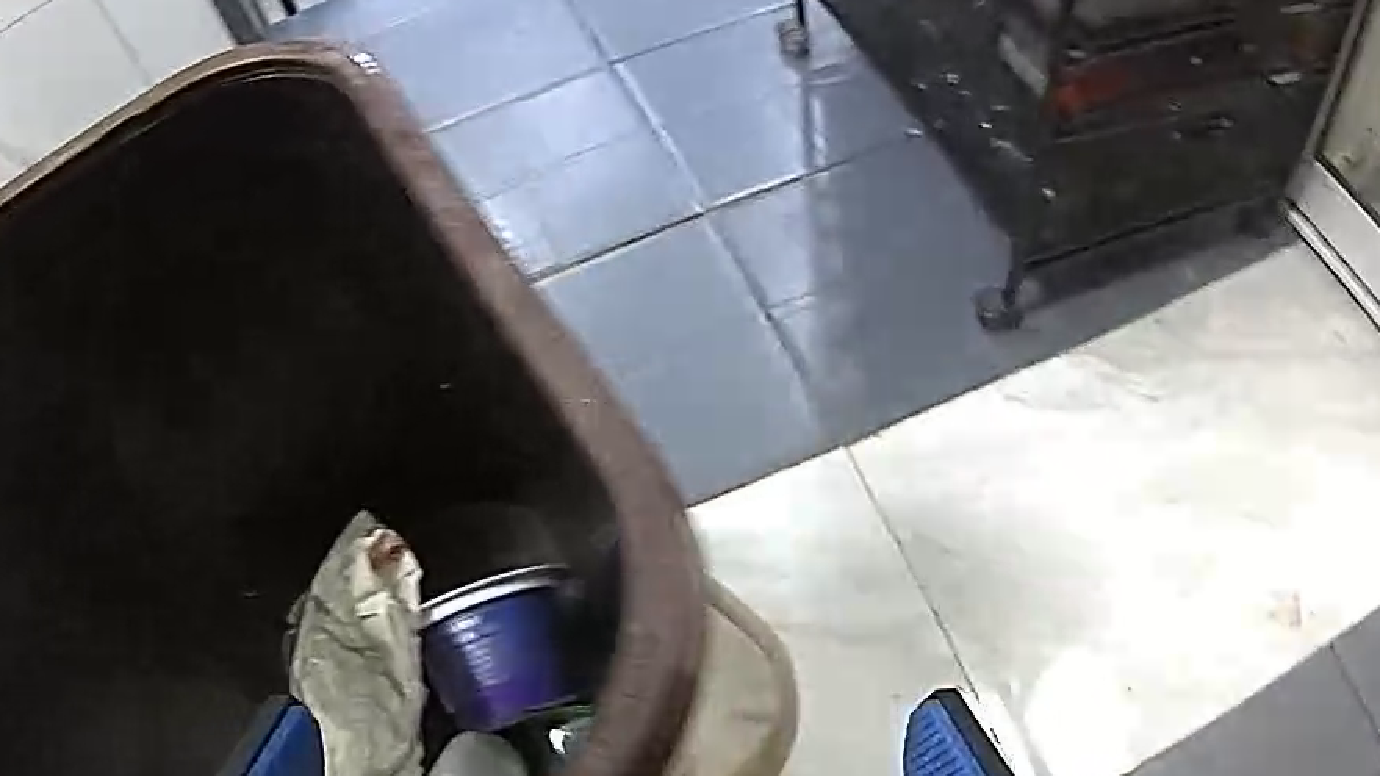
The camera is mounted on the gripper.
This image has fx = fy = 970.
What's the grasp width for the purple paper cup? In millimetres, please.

The width of the purple paper cup is 64 mm.

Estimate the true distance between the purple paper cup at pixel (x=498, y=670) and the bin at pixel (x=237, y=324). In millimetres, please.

The Euclidean distance from the purple paper cup at pixel (x=498, y=670) to the bin at pixel (x=237, y=324) measures 194 mm.

